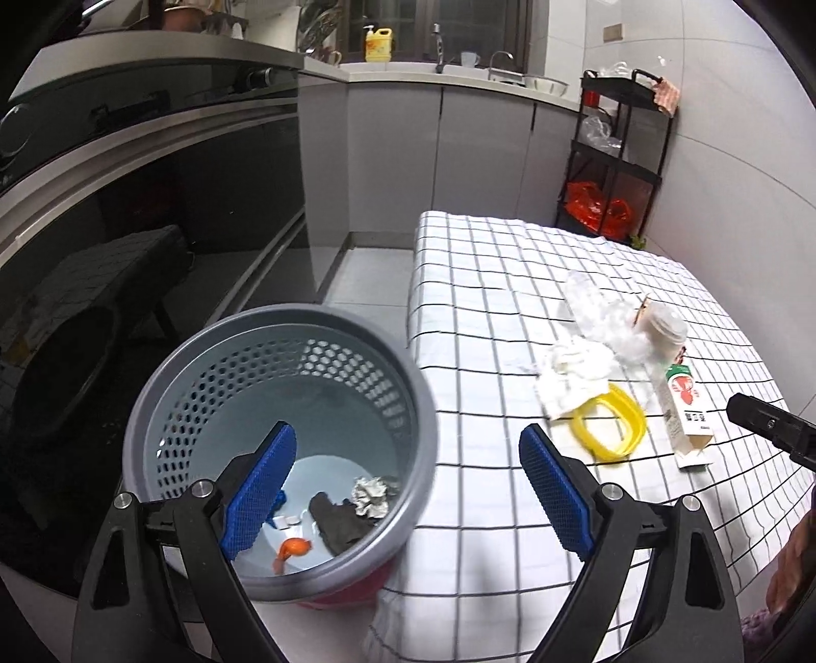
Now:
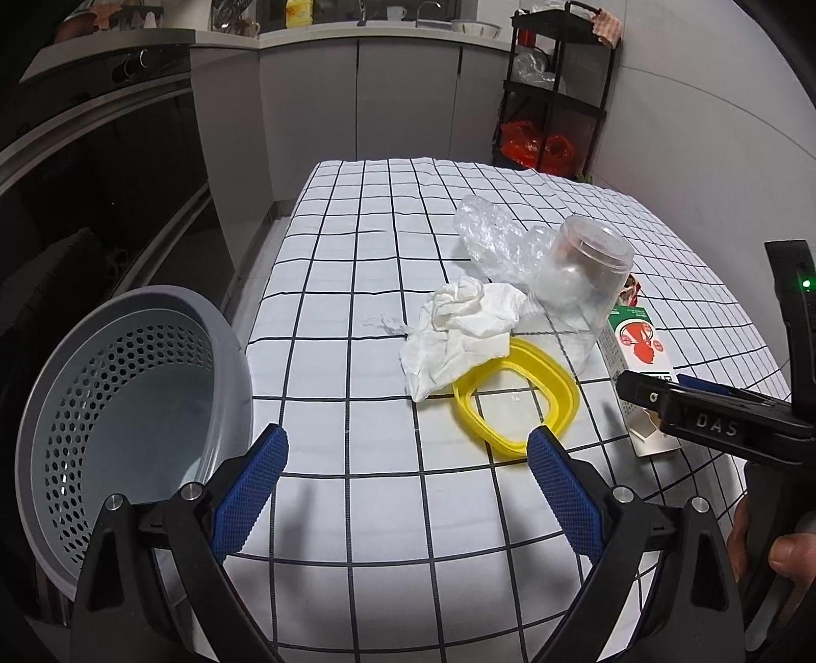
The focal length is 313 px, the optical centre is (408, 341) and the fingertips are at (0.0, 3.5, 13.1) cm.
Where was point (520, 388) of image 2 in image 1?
[608, 417]
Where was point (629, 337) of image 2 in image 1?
[677, 386]
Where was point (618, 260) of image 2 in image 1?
[678, 335]
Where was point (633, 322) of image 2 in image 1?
[680, 376]
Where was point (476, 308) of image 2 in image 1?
[584, 359]
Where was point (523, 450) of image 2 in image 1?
[616, 456]
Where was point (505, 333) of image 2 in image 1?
[604, 378]
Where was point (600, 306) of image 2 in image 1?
[658, 363]
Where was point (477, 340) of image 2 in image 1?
[587, 382]
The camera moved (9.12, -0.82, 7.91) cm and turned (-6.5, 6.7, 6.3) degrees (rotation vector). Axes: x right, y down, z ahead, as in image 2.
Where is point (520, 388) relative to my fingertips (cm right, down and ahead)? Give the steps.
In image 1: (608, 417)
Lens distortion: too large to triangulate
Depth by eye ≈ 19.2 cm
Right of the camera ≈ 7.2 cm
Down from the camera ≈ 3.0 cm
Offset = (right, down, depth) - fingertips = (7.2, 3.0, 19.2) - (0.0, 3.5, 13.1) = (7.2, -0.5, 6.1) cm
Between the fingers? no
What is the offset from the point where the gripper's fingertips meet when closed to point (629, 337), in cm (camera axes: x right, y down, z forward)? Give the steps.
In image 1: (677, 386)
Lens distortion: too large to triangulate
Depth by eye ≈ 19.2 cm
Right of the camera ≈ 16.5 cm
Down from the camera ≈ -0.3 cm
Offset = (right, down, depth) - fingertips = (16.5, -0.3, 19.2) - (0.0, 3.5, 13.1) = (16.5, -3.8, 6.1) cm
Between the fingers? no
